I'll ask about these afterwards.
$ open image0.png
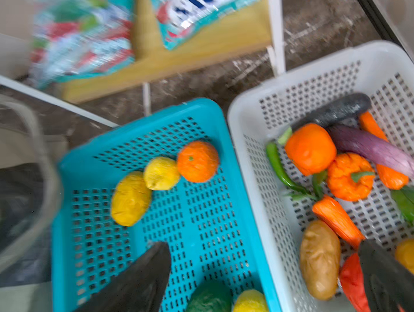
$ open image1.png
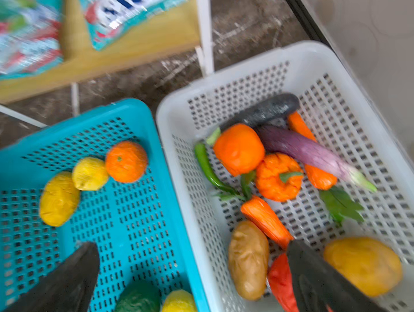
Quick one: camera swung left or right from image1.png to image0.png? Left.
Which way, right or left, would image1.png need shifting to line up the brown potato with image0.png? Right.
